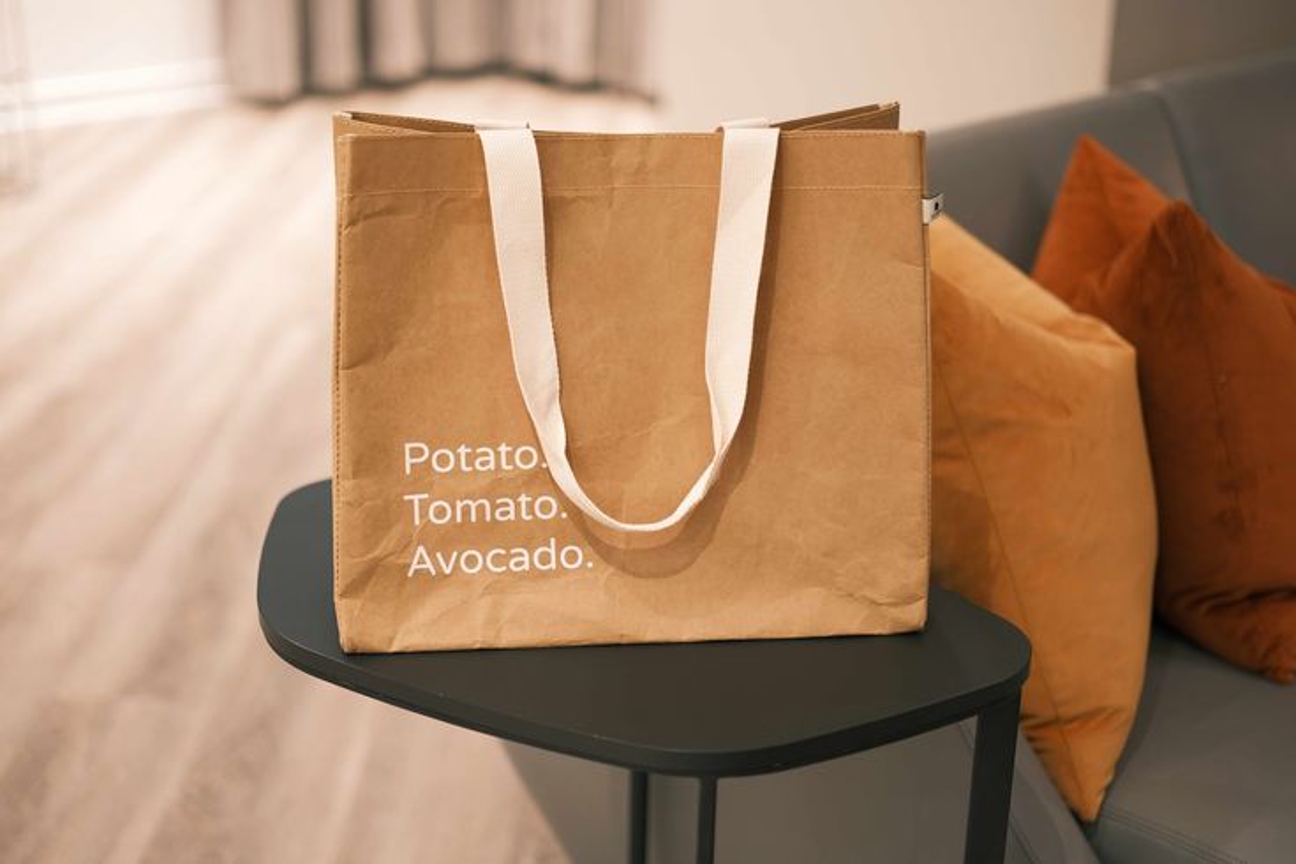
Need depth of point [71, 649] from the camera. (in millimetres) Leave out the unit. 2629
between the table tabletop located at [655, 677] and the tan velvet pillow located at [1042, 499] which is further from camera tan velvet pillow
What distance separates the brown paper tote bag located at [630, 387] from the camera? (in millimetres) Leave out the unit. 1455
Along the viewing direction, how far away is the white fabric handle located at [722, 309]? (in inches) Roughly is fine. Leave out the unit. 57
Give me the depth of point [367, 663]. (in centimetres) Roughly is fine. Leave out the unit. 144
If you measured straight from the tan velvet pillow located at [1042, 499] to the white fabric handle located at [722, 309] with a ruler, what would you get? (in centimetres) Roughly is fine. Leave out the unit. 41
